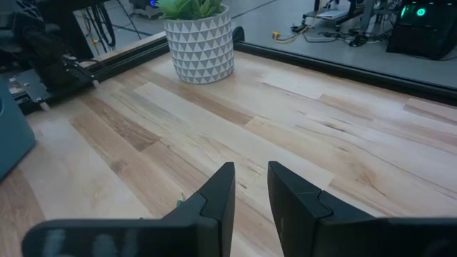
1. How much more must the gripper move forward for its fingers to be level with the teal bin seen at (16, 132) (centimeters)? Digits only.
22.2
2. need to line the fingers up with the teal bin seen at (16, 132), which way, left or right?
left
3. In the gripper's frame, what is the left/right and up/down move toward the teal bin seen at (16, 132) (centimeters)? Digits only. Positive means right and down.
-32.8, 6.8
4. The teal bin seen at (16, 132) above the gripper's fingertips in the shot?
yes
